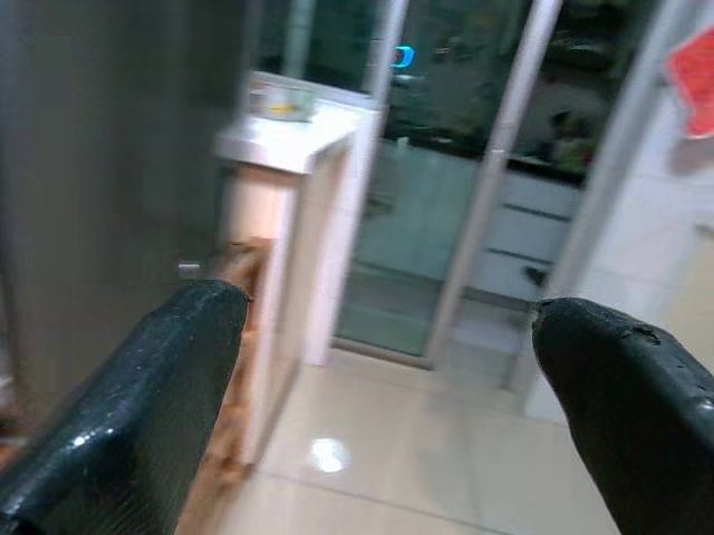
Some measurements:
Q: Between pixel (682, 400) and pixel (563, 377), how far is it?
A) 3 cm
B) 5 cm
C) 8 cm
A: A) 3 cm
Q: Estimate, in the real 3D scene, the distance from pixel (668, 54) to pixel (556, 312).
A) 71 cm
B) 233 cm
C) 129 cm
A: C) 129 cm
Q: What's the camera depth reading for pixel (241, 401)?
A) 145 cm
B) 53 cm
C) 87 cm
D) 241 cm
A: C) 87 cm
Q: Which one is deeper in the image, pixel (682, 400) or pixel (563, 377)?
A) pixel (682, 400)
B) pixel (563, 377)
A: B) pixel (563, 377)
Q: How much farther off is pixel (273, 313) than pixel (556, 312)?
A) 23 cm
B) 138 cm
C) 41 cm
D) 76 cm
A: D) 76 cm
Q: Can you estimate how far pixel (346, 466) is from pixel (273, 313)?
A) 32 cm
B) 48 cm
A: B) 48 cm
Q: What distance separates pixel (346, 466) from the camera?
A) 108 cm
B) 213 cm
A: A) 108 cm
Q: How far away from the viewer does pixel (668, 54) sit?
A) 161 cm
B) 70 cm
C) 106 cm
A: C) 106 cm
